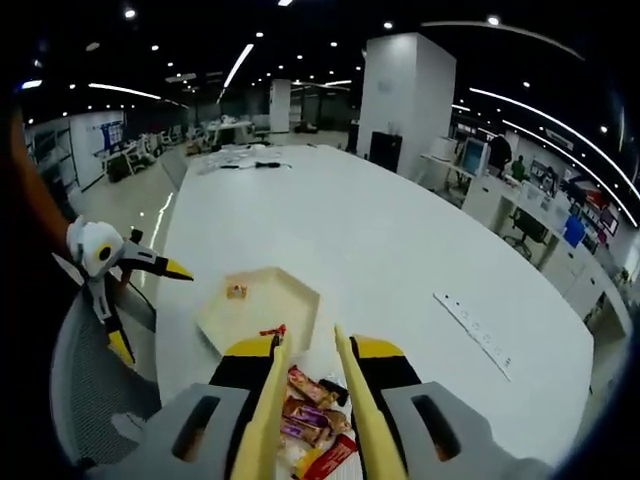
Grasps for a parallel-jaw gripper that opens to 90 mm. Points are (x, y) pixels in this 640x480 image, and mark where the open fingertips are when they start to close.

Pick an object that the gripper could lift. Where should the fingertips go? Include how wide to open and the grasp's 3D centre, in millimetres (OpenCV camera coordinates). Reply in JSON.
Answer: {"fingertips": [[300, 304], [323, 298]], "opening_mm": 47, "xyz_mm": [-7, 107, 385]}

